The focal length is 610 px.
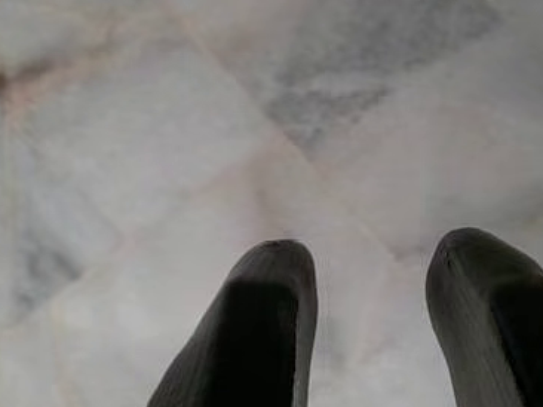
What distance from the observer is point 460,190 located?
2.010 feet

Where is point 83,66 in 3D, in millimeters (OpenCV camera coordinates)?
(-220, -162, 743)

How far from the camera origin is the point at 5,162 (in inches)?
31.47

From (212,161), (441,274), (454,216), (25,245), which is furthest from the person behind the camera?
(25,245)

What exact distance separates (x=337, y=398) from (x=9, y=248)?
0.46 m

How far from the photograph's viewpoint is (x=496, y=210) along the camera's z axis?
0.60m

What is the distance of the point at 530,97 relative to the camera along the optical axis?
58.8cm

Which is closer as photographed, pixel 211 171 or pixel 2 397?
pixel 211 171

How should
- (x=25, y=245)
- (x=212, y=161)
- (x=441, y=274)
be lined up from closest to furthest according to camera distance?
(x=441, y=274), (x=212, y=161), (x=25, y=245)

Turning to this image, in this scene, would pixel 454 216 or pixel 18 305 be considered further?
pixel 18 305

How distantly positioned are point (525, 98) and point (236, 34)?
31.5cm

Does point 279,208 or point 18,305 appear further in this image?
point 18,305

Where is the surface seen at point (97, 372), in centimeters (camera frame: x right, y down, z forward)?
(-21.3, 20.8, 76.6)

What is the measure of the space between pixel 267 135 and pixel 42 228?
317 millimetres

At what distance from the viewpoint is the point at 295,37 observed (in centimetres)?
65.7

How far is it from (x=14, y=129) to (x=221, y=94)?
0.29 meters

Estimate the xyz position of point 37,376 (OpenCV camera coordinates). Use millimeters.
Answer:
(-298, 222, 803)

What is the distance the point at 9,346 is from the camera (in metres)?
0.82

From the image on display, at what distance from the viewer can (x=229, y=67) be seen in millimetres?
681

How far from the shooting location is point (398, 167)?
0.63 m

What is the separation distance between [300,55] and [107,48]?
9.18 inches

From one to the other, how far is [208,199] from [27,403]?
0.38m

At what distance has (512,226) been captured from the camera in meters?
0.60
